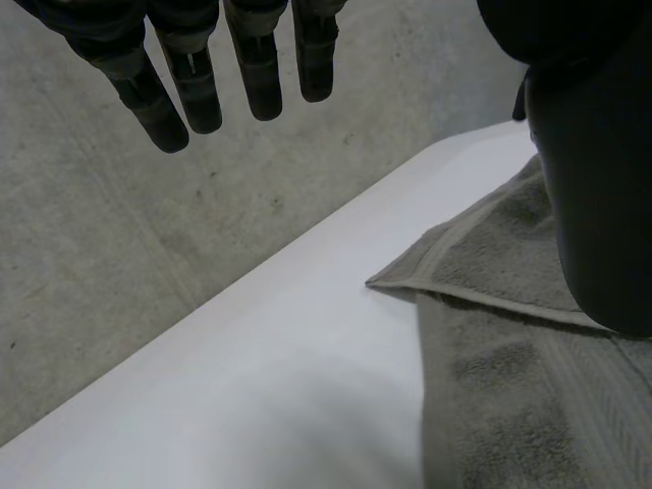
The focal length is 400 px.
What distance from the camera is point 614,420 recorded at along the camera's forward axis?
165 mm

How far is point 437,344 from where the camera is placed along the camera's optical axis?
261mm

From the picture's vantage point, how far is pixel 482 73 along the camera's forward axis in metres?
1.045

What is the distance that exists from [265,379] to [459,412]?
0.179 m

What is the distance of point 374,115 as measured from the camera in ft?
2.752

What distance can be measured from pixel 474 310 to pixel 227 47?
59.9 centimetres

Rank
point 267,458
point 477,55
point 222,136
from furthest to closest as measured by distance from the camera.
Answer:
point 477,55
point 222,136
point 267,458

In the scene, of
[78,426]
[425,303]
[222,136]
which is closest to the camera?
[425,303]

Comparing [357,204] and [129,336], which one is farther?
[357,204]

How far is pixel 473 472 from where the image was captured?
0.173 m

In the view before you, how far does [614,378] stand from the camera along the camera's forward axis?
181 mm

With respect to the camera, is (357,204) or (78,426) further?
(357,204)

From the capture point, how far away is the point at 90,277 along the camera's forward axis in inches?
21.64

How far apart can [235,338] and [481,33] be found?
3.379 ft

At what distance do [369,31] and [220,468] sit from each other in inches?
33.00

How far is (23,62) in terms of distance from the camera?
0.505m

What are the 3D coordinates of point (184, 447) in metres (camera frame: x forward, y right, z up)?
(0.301, -0.108, -0.152)

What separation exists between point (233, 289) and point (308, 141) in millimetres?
312

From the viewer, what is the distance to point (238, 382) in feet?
1.158

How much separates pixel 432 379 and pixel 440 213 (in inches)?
12.14

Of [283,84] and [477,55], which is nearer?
[283,84]

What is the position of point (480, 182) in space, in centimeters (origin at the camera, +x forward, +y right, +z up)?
(54.8, 21.1, 8.9)

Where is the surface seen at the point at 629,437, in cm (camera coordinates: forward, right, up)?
(15.7, 11.9, -7.5)
